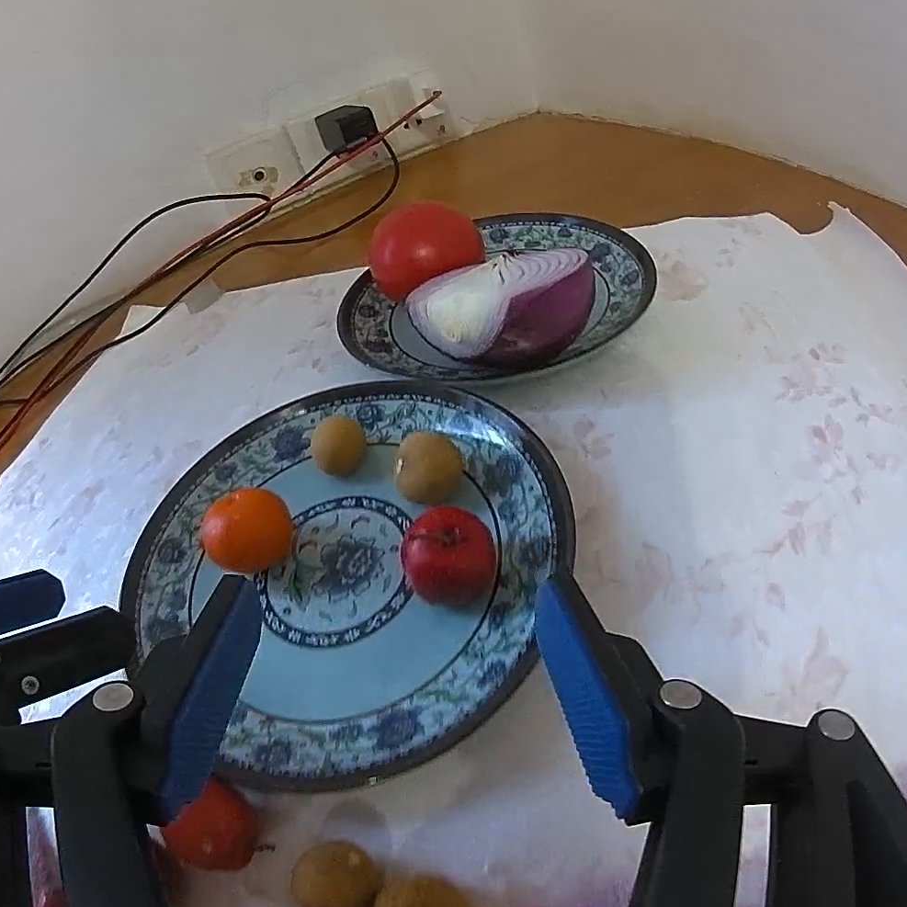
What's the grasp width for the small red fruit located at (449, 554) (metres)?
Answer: Approximately 0.03 meters
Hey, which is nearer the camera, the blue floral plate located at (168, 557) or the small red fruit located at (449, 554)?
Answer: The small red fruit
